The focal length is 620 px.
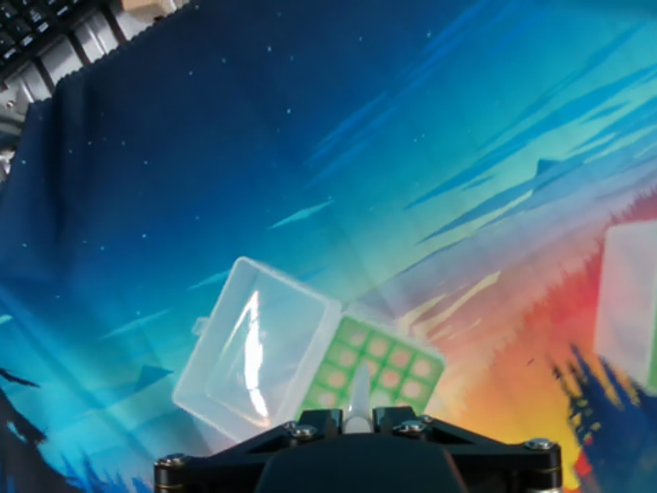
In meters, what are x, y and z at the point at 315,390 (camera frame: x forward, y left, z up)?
(0.452, 0.009, -0.106)

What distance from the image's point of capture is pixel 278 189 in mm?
589

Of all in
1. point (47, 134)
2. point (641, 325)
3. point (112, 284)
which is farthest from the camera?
point (112, 284)

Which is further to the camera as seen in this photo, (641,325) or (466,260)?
(466,260)

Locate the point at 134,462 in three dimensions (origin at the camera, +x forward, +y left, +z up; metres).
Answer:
(0.601, 0.184, -0.206)

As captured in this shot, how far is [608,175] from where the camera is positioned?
56.4 centimetres

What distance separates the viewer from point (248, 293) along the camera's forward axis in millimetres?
543

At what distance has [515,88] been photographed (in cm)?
56.8

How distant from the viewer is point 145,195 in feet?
1.961

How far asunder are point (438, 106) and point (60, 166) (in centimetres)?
35.6

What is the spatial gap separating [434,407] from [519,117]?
0.284 metres

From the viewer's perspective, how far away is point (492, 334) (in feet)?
1.891

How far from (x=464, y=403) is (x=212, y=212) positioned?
30.0 centimetres

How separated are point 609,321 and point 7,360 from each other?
0.556 m

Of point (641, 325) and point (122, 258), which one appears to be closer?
point (641, 325)

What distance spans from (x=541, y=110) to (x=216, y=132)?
304 mm

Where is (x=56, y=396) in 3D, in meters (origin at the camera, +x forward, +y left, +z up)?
(0.603, 0.257, -0.142)

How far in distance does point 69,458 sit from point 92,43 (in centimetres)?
39.3

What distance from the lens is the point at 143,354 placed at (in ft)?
1.967

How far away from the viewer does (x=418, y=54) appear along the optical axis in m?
0.575

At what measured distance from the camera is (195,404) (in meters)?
0.523

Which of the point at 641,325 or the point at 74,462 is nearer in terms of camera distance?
the point at 641,325

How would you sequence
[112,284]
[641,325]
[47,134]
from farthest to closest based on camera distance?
[112,284]
[47,134]
[641,325]
